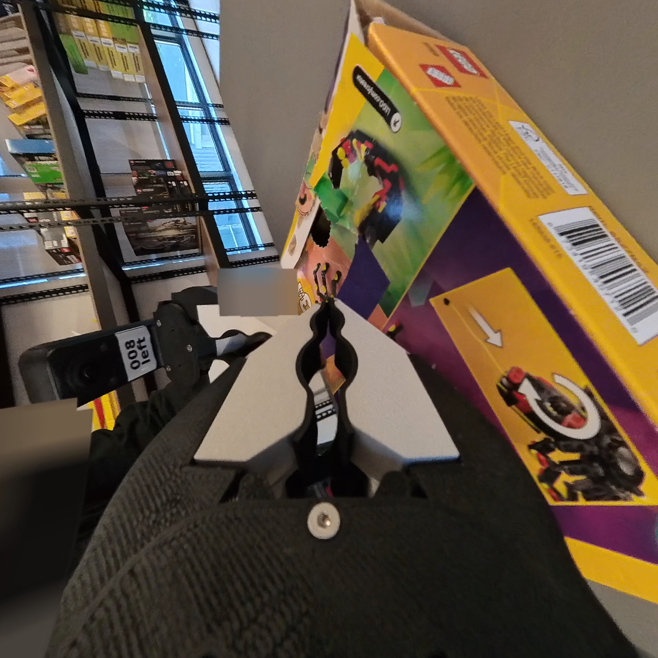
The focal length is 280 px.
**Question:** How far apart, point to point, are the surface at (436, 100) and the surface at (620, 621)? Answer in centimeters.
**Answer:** Approximately 19.4 centimeters.

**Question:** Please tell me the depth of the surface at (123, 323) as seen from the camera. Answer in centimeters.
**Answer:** Depth: 147.0 centimeters.

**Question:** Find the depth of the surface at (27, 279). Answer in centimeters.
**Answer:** 157.6 centimeters from the camera.

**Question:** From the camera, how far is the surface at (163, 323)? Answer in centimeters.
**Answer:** I'd say 23.3 centimeters.

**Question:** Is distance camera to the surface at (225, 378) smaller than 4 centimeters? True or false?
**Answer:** false

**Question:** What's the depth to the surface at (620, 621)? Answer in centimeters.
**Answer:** The camera is 10.5 centimeters from the surface at (620, 621).

